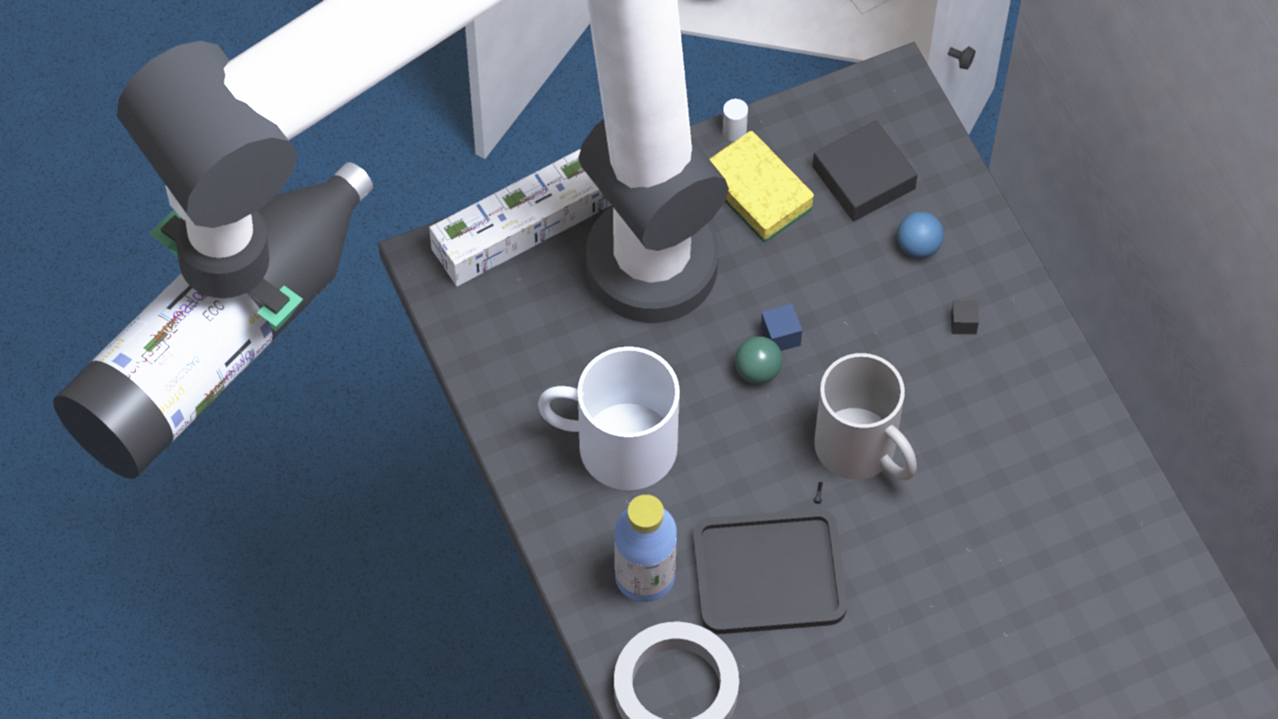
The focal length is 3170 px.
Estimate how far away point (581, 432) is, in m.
2.78
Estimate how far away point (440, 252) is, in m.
2.90
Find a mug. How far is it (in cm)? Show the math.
Position in the image: (862, 419)
Endpoints: (865, 354), (865, 478)
Apparent span = 478 - 354 = 124 px
True span ~ 11.5 cm
Distance from the camera = focal length * true span / apparent span = 3170 * 11.5 / 124 = 294.0 cm
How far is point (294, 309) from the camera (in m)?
2.45
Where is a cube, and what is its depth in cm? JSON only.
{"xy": [965, 317], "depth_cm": 286.7}
